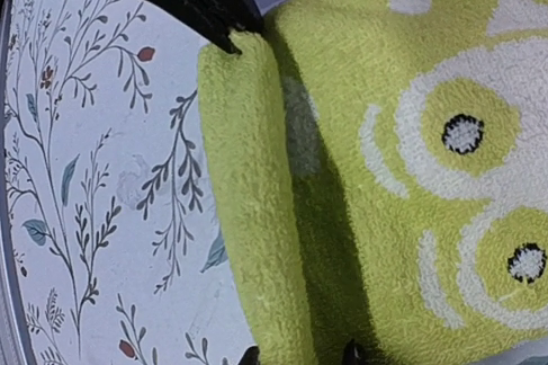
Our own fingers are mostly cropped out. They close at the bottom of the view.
the yellow-green terry towel @ (430,141) distance from lens (centimeters)	9.1
Aim at the yellow-green terry towel @ (430,141) image vertical direction	up
the yellow-green terry towel @ (430,141) lateral displacement relative to the gripper (centimeters)	right: 3.1
